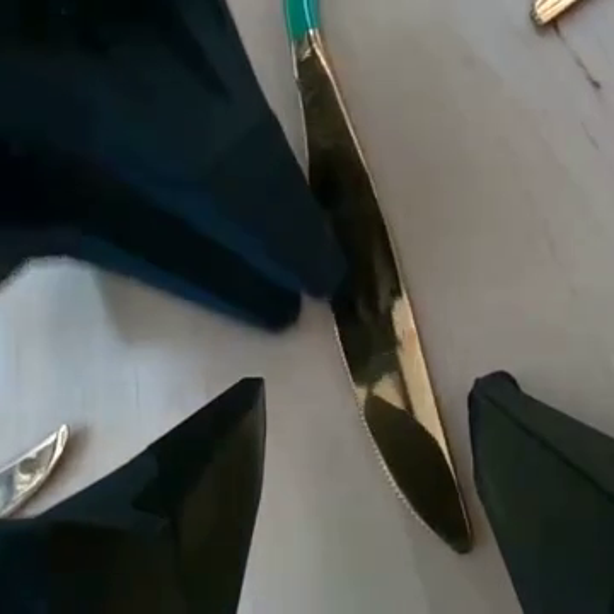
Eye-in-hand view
1. need to line the fingers up with the knife near <7, 486>, which way, left or right?
left
2. If we only count the gripper's forward direction, how far is the knife near <7, 486> from the fingertips (centimeters)? Digits only.
4.4
3. by how far is the knife near <7, 486> above or below the gripper axis in the wrist cam image
In centimeters, please. Digits only. Positive means up.
-5.6
